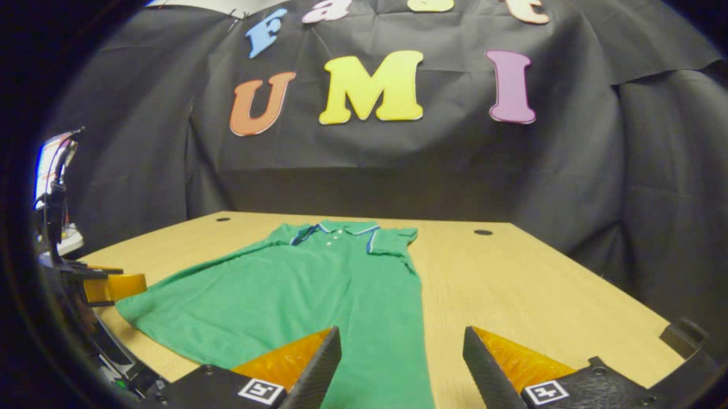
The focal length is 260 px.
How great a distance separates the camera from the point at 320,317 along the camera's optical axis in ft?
0.92

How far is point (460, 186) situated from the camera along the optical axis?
29.05 inches

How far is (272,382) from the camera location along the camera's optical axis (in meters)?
0.08

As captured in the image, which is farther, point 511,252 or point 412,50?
point 412,50

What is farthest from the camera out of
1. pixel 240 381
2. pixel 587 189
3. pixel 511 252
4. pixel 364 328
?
pixel 587 189

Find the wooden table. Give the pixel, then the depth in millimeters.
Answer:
(528, 294), 291 millimeters

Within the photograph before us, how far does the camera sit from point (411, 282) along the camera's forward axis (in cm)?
36.8

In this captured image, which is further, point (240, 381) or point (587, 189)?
point (587, 189)

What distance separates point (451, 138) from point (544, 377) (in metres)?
0.73

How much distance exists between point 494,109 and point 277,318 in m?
0.79

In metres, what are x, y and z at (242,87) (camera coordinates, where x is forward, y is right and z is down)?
(0.916, -0.571, -0.599)

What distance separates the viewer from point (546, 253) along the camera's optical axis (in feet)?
1.44

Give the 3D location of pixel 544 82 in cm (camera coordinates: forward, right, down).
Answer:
(56.7, 55.9, -47.8)

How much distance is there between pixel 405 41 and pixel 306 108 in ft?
1.51

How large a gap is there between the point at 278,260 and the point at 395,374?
13.62 inches

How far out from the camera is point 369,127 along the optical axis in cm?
76.6

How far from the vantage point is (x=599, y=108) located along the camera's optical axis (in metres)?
0.49

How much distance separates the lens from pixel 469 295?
0.32 m
